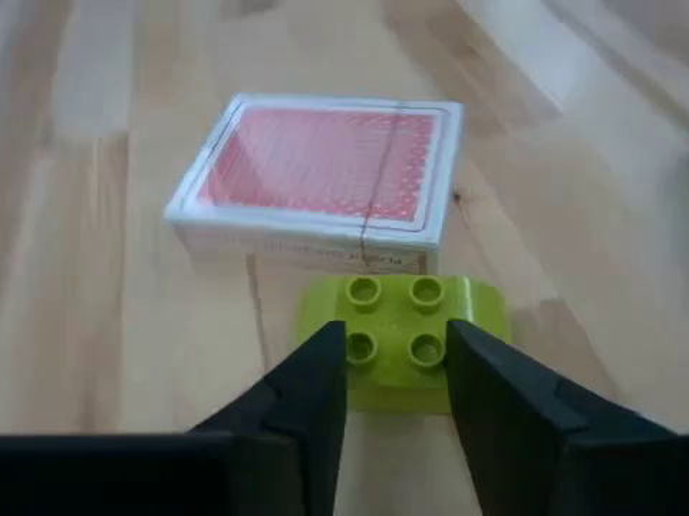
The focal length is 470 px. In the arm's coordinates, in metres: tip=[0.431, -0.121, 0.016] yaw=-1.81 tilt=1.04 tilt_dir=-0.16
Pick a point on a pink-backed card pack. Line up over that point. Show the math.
Pink-backed card pack: at (320, 181)
Going straight down, the gripper lands at: (402, 349)
Offset right in the picture ~ -0.023 m
Offset up in the picture ~ 0.064 m
Picture right, in the arm's axes = (cos(yaw), sin(yaw)) = (cos(-1.81), sin(-1.81)) = (-0.237, -0.972)
Picture up, in the arm's axes = (-sin(yaw), cos(yaw)) = (0.972, -0.237)
Move = offset right * picture right + offset up * picture up = -0.023 * (-0.237, -0.972) + 0.064 * (0.972, -0.237) = (0.068, 0.007) m
Goal = tip + move = (0.431, -0.121) + (0.068, 0.007) = (0.499, -0.114) m
Length of the move = sqrt(0.068**2 + 0.007**2) = 0.068 m
Already lined up (within 0.02 m)? 0.068 >= 0.02, so no
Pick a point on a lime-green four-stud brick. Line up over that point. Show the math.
Lime-green four-stud brick: at (398, 337)
Going straight down, the gripper lands at: (402, 349)
Offset right in the picture ~ -0.001 m
Offset up in the picture ~ 0.003 m
Picture right, in the arm's axes = (cos(yaw), sin(yaw)) = (cos(-1.81), sin(-1.81)) = (-0.237, -0.972)
Picture up, in the arm's axes = (-sin(yaw), cos(yaw)) = (0.972, -0.237)
Move = offset right * picture right + offset up * picture up = -0.001 * (-0.237, -0.972) + 0.003 * (0.972, -0.237) = (0.003, 0.000) m
Goal = tip + move = (0.431, -0.121) + (0.003, 0.000) = (0.434, -0.121) m
Length of the move = sqrt(0.003**2 + 0.000**2) = 0.003 m
Already lined up (within 0.02 m)? 0.003 < 0.02, so yes
